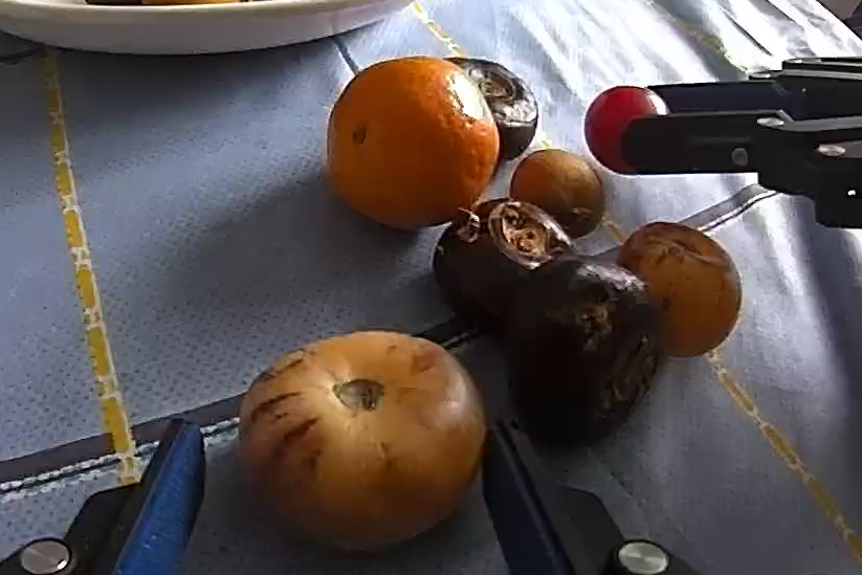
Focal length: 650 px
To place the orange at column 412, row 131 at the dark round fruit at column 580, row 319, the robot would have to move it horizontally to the right in the image.
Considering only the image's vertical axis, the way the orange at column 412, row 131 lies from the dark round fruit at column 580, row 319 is up.
